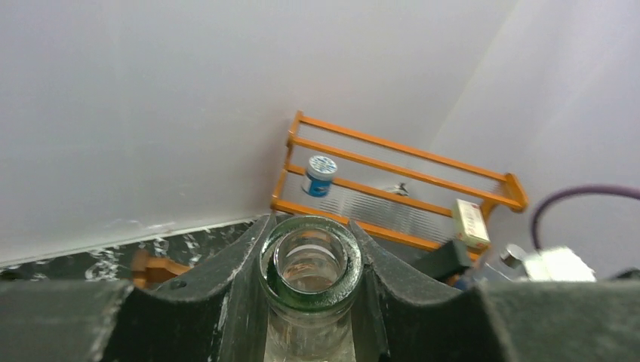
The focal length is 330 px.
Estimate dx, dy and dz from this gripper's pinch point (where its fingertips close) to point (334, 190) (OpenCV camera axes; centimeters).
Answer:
(5.0, -0.3, 61.6)

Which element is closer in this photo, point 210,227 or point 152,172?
point 152,172

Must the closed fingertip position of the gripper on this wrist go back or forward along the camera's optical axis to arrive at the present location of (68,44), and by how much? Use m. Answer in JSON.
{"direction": "forward", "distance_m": 0.308}

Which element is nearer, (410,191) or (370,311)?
(370,311)

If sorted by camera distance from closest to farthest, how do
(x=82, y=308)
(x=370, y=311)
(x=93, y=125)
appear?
(x=82, y=308) → (x=370, y=311) → (x=93, y=125)

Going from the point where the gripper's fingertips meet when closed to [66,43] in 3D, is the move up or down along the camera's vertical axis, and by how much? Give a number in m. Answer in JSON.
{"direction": "up", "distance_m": 0.217}

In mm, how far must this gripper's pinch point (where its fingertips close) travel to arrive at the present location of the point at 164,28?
493

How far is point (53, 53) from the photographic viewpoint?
0.46m

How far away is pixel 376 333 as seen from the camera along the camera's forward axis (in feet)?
0.25

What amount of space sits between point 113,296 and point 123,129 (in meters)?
0.63

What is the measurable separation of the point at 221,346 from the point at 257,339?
0.04m

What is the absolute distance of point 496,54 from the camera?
0.81 meters

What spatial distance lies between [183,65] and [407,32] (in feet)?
1.56

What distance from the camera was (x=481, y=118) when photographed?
2.814 ft

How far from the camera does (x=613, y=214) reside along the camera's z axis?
24.97 inches

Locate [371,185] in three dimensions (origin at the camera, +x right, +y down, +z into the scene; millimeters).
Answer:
(145, 5, 826)

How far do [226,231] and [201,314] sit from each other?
2.514 ft

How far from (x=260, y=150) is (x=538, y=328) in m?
0.73

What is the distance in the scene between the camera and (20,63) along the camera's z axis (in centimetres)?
44.6

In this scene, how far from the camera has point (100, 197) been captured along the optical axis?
0.63 meters

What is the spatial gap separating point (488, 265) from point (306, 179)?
1.258ft

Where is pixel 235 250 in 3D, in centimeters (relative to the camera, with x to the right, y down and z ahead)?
(-2.4, 2.1, 10.1)

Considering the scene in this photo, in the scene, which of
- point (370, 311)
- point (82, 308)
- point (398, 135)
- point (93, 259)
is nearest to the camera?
point (82, 308)

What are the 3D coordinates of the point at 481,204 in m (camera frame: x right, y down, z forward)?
(0.400, 0.048, 0.777)

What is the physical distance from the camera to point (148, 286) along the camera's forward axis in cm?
40.3

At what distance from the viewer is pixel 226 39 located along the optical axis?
0.55m

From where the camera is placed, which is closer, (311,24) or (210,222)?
(311,24)
